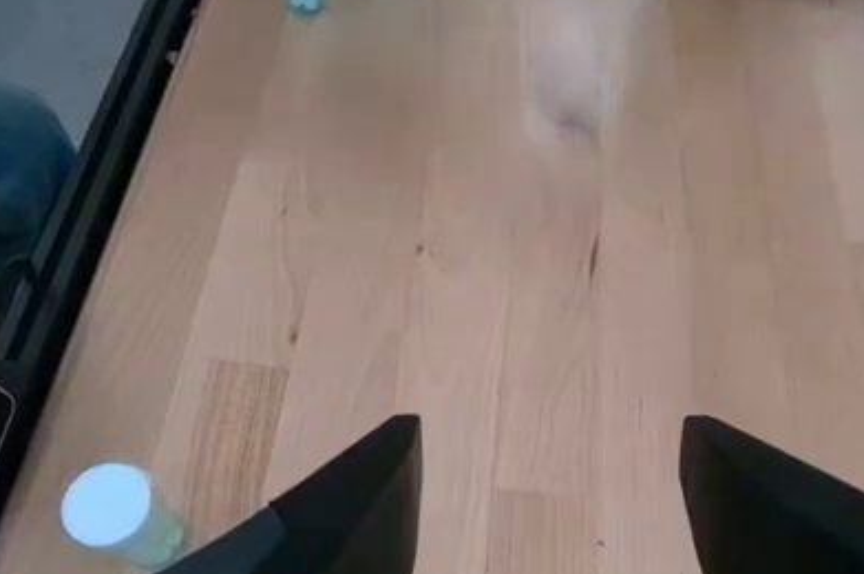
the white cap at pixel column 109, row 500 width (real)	1.1 in
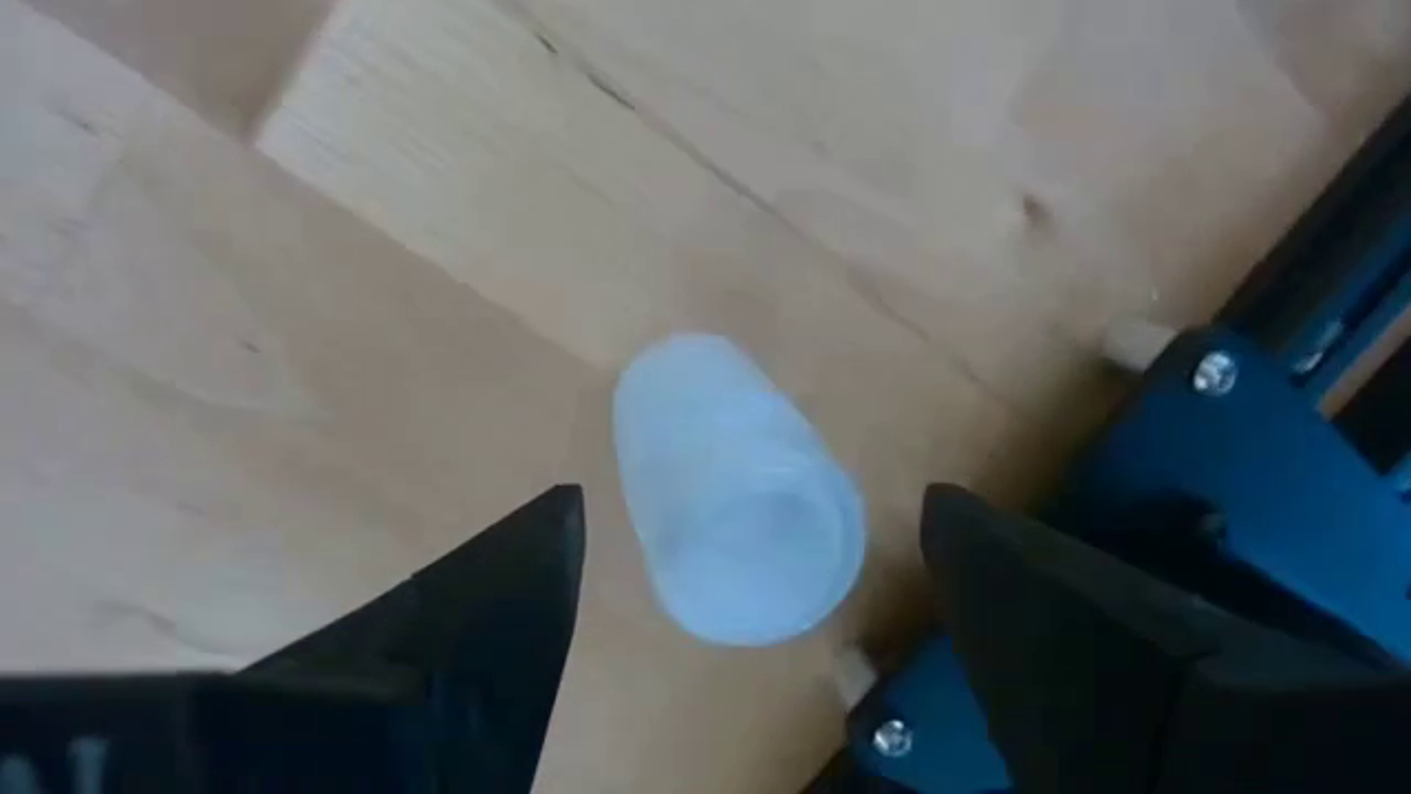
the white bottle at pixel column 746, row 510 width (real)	1.2 in
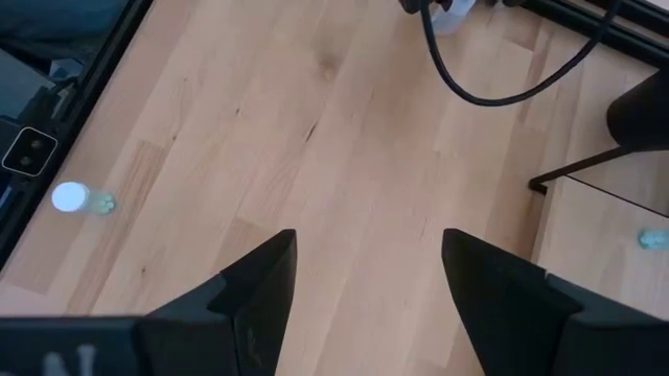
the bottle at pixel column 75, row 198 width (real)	1.0 in
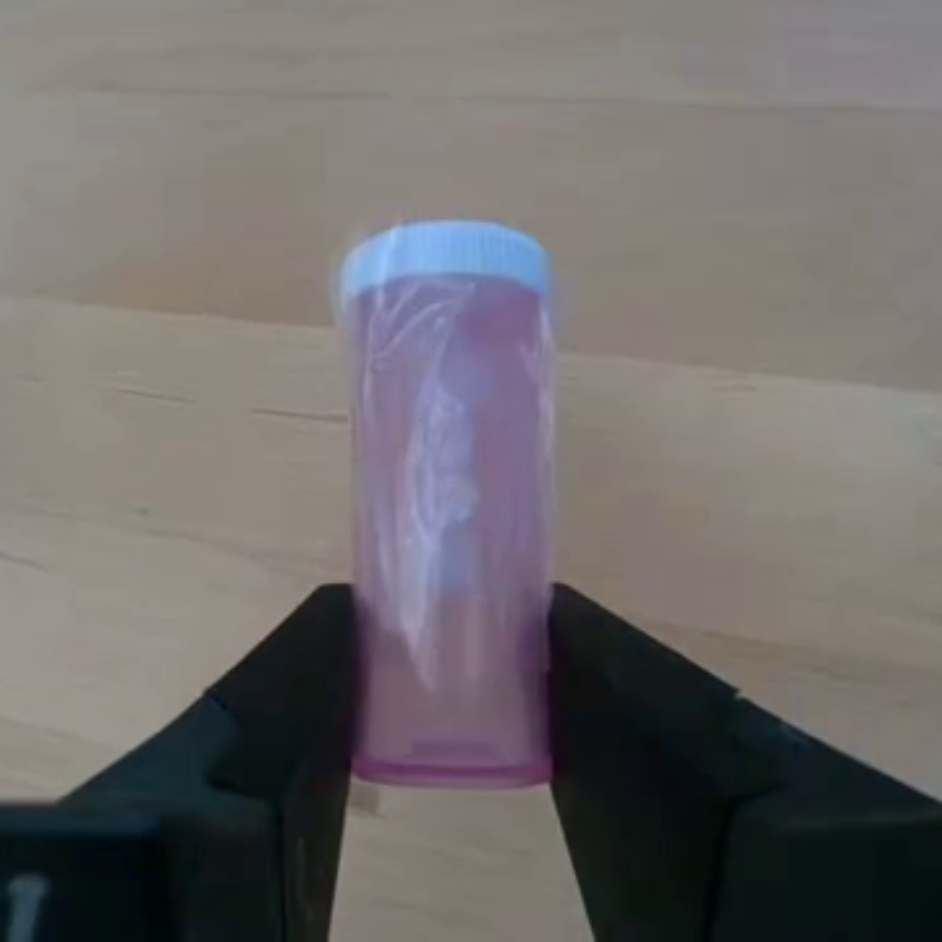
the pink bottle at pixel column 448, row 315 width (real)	0.9 in
